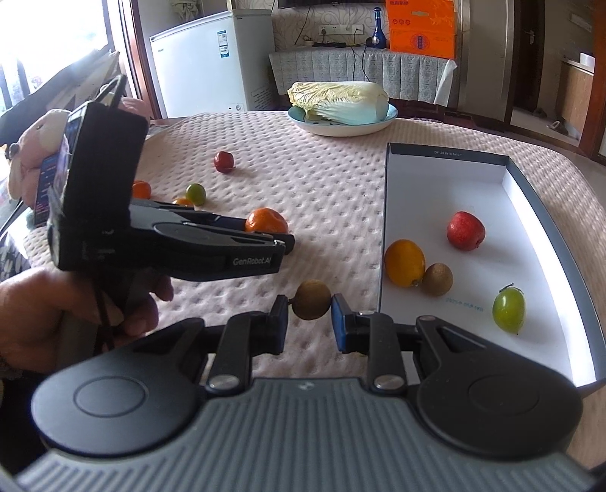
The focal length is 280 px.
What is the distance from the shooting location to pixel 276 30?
6.124 ft

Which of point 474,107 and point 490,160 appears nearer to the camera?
point 490,160

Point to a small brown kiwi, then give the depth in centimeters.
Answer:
(313, 299), 13.5 centimeters

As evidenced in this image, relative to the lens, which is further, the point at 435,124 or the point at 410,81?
the point at 410,81

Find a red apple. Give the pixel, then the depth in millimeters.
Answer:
(466, 231), 218 millimeters

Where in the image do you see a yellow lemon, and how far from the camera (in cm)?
(404, 262), 20.0 cm

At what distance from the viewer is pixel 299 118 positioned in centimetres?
50.9

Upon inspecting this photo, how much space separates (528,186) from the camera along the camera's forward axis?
0.242 m

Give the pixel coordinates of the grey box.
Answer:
[420, 195]

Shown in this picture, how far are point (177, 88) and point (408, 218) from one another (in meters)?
2.210

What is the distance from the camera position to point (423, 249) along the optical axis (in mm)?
241

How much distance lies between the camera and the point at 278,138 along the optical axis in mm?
478

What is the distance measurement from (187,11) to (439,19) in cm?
210.6

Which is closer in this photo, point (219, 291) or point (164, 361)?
point (164, 361)

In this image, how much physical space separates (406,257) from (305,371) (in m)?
0.110

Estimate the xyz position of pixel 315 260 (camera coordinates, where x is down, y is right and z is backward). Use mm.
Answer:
(25, 7, -250)

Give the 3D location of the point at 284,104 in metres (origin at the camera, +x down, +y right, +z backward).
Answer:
(-0.949, -0.174, -1.939)

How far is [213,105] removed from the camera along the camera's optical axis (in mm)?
1850

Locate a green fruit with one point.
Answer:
[509,310]

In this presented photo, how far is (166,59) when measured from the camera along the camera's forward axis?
65.14 inches

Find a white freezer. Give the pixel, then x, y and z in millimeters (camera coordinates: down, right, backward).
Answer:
(212, 61), at (-1174, -652, -1592)

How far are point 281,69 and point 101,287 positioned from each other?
6.517 feet

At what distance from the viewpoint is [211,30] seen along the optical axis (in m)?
1.427
